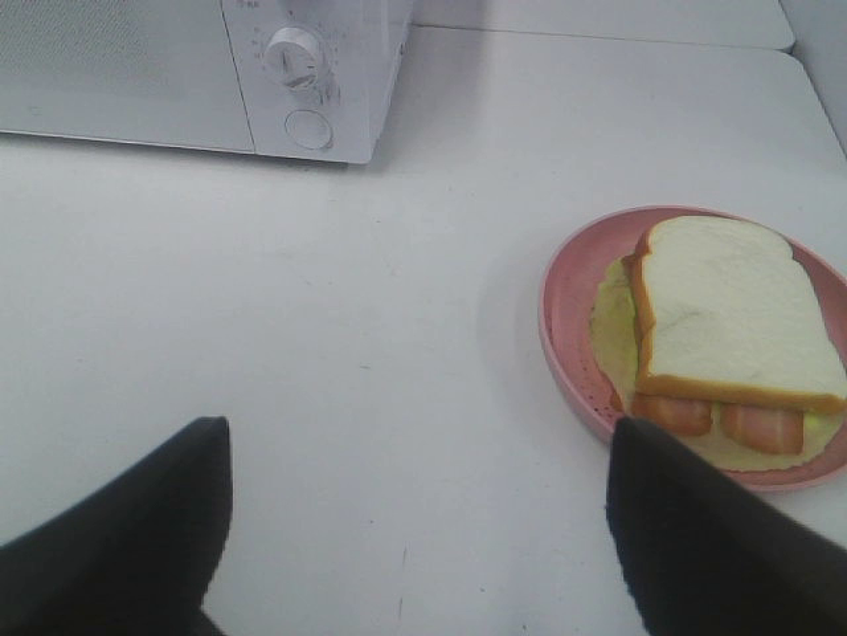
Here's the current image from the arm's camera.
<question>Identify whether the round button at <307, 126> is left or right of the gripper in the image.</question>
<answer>Left</answer>
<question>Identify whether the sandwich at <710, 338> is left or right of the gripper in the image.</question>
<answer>Right</answer>
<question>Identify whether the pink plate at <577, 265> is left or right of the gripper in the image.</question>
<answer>Right</answer>
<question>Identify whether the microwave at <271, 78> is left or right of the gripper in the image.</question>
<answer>Left</answer>
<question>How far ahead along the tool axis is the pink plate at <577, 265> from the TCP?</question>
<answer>32.7 cm</answer>
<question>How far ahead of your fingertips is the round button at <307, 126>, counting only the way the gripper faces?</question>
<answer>41.3 cm</answer>
